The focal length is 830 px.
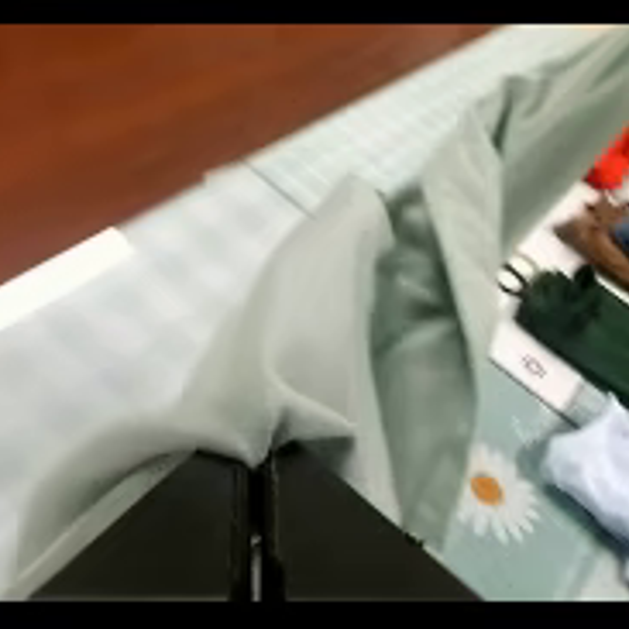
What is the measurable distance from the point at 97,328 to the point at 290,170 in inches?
16.74

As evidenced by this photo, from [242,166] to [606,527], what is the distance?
0.647 meters

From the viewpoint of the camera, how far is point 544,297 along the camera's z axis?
3.802 feet

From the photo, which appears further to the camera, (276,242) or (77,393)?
(276,242)

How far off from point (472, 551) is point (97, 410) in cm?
40.6

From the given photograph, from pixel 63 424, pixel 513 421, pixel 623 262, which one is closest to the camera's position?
pixel 63 424

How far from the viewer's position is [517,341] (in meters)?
1.107

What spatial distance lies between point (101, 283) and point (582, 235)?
76.7 cm

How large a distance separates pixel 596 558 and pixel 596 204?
686 millimetres

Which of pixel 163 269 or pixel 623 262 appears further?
pixel 623 262

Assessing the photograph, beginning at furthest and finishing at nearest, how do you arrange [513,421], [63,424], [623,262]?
[623,262] → [513,421] → [63,424]

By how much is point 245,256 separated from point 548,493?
1.477ft

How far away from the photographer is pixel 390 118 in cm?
137.1

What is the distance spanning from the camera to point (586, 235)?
4.285 feet

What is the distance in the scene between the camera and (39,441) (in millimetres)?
759

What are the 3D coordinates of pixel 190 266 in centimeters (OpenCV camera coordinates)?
(-14.7, -5.7, 97.7)

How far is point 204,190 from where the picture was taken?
3.535ft

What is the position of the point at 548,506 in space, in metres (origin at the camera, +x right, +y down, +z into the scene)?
(0.259, 0.214, 0.931)

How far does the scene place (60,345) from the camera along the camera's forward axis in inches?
32.93

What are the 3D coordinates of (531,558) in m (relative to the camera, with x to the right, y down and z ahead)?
(0.225, 0.255, 0.872)

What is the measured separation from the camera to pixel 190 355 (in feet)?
2.919

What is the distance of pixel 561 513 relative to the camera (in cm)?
93.0
